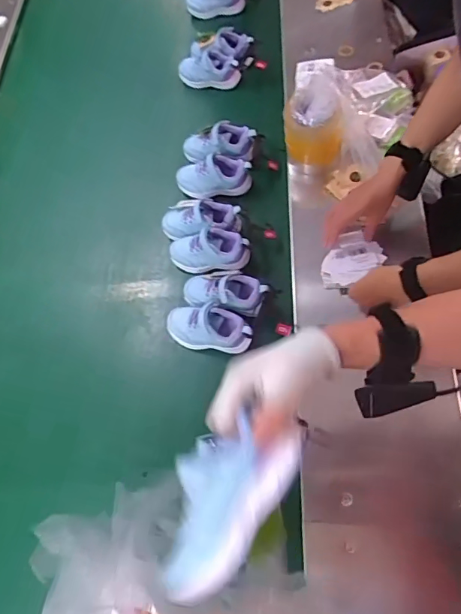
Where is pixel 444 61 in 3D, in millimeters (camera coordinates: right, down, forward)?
(495, -570, 1051)

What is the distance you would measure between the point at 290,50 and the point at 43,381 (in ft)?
4.261

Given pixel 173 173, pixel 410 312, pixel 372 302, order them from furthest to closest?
pixel 173 173 > pixel 372 302 > pixel 410 312

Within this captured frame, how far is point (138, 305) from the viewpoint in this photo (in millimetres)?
878

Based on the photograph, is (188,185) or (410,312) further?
(188,185)

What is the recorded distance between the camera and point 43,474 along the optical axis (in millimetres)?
823

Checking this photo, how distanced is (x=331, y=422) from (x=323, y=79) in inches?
24.32

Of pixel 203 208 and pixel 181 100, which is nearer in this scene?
pixel 203 208

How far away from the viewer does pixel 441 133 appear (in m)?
0.733

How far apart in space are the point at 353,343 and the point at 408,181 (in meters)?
0.450

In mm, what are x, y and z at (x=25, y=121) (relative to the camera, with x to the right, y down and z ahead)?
(-498, -451, 1099)

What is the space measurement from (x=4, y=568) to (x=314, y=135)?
952mm

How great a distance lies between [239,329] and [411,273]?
0.288 metres

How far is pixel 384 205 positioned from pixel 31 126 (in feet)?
2.767

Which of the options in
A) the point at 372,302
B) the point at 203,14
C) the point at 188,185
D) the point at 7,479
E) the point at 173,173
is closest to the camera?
the point at 372,302

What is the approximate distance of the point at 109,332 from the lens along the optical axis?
0.872m

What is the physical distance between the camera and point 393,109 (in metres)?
0.913

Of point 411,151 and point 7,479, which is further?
point 7,479

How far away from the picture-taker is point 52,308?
90.7 cm

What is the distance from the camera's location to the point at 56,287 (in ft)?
3.042

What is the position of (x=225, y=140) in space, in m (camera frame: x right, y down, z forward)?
(-0.010, -0.345, 0.940)

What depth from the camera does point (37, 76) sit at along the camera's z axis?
46.13 inches

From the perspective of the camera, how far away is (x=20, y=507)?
807 millimetres
